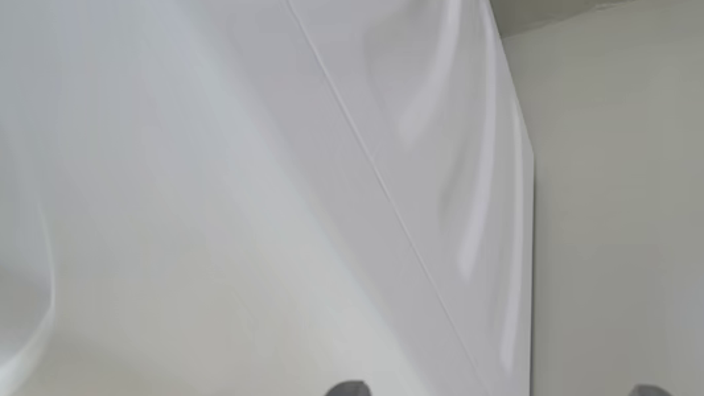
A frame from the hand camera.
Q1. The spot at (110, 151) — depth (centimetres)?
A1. 22.2 cm

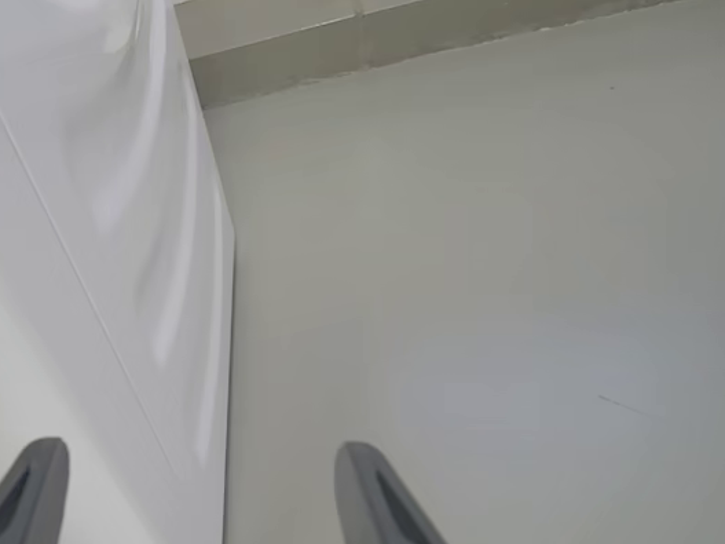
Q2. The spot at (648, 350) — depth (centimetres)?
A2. 52.9 cm

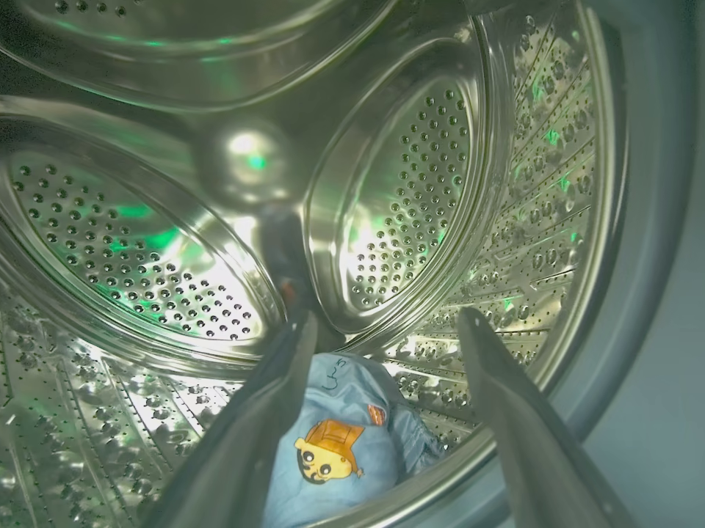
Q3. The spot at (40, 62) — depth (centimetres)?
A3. 28.1 cm

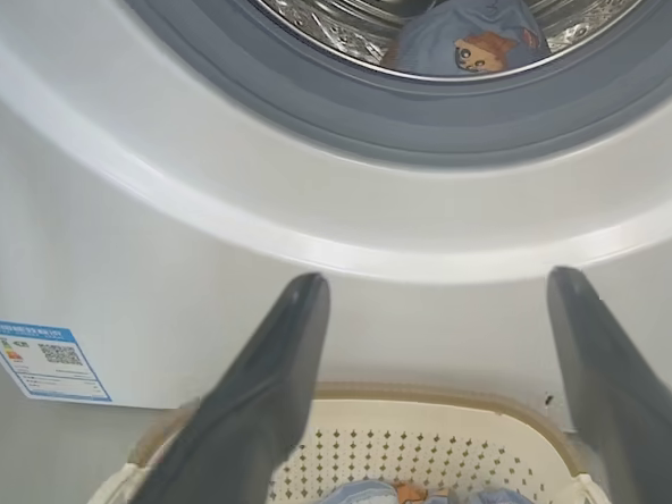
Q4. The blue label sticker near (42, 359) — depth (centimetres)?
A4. 44.9 cm

